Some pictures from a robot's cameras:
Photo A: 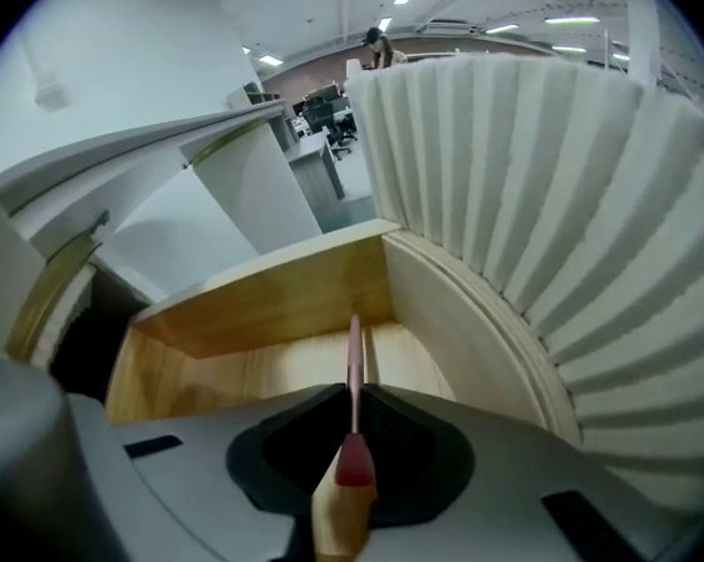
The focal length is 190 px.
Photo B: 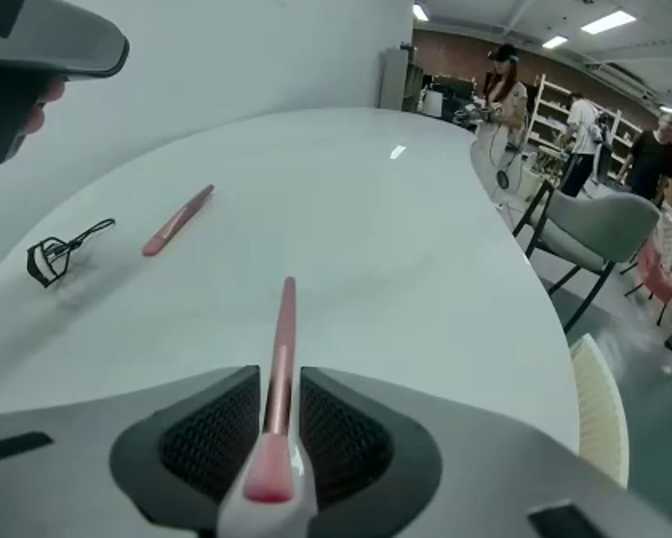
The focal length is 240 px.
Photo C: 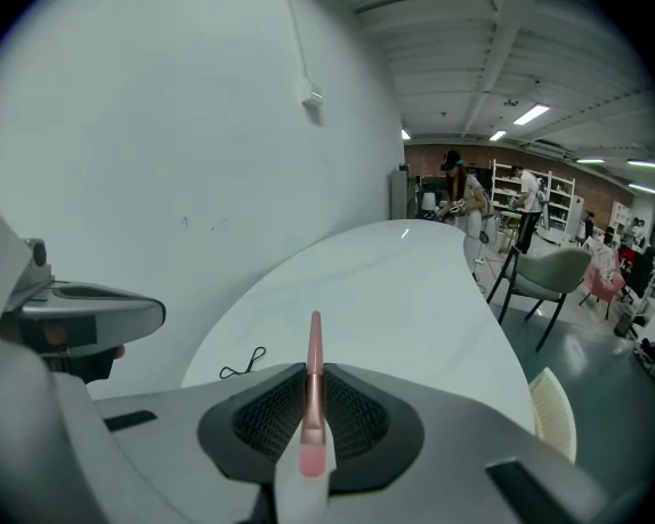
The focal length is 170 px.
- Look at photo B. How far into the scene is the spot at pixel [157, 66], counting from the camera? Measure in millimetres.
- 279 mm
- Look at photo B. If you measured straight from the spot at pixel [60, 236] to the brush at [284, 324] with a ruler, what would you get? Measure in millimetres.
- 267 mm
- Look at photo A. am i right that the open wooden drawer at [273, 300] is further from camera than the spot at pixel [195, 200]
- no
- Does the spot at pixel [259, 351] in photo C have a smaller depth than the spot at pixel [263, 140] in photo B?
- yes
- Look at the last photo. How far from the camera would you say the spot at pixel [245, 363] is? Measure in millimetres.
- 228 mm
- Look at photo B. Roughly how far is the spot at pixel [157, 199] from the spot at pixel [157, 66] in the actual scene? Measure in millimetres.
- 322 mm
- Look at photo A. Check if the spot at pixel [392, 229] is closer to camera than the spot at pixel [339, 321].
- yes
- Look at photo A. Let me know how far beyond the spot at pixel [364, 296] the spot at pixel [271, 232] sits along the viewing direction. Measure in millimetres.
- 508 mm
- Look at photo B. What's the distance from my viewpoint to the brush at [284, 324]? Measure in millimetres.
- 141 mm
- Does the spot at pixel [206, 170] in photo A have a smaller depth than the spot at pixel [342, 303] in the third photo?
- no
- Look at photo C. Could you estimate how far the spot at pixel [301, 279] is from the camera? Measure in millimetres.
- 452 mm
